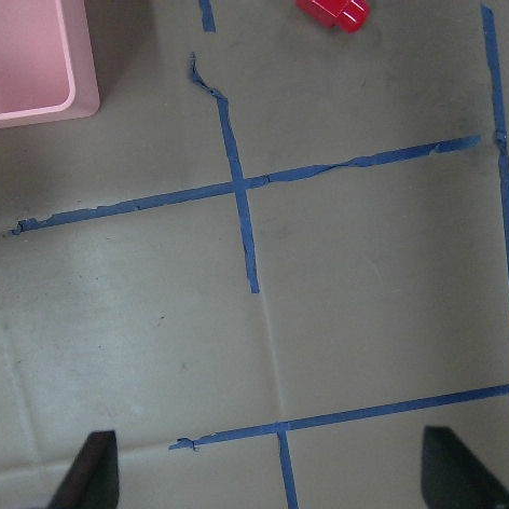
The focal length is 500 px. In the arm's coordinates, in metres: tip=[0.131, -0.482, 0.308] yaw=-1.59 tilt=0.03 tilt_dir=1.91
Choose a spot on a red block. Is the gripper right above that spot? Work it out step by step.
Red block: pixel (348, 15)
Spot straight below the gripper: (252, 286)
Offset right in the picture ~ 0.081 m
Offset up in the picture ~ 0.231 m
Picture right, in the arm's axes = (cos(yaw), sin(yaw)) = (cos(-1.59), sin(-1.59)) = (-0.019, -1.000)
Picture up, in the arm's axes = (-sin(yaw), cos(yaw)) = (1.000, -0.019)
Move = offset right * picture right + offset up * picture up = 0.081 * (-0.019, -1.000) + 0.231 * (1.000, -0.019) = (0.229, -0.085) m
Target = tip + move = (0.131, -0.482) + (0.229, -0.085) = (0.360, -0.567) m
Length of the move = sqrt(0.229**2 + (-0.085)**2) = 0.244 m
Lined up (within 0.02 m)? 0.244 >= 0.02, so no
